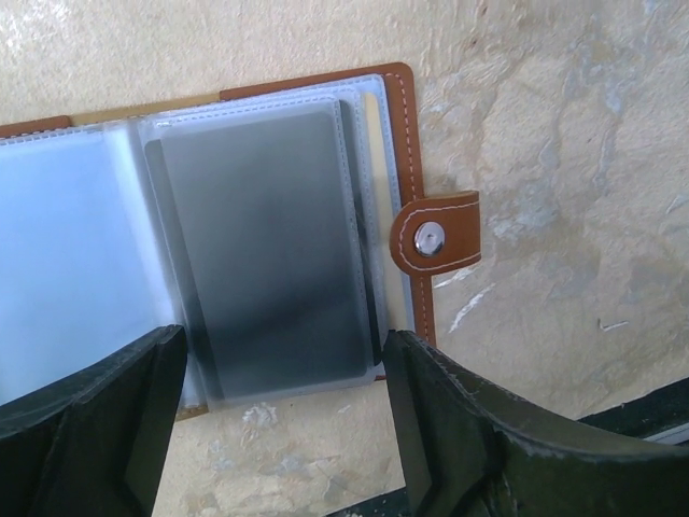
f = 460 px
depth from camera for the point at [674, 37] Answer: Somewhere near 0.151m.
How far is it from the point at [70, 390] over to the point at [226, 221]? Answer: Best guess: 0.070m.
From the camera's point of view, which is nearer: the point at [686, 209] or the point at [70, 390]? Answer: the point at [70, 390]
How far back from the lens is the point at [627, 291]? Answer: It's 0.173m away.
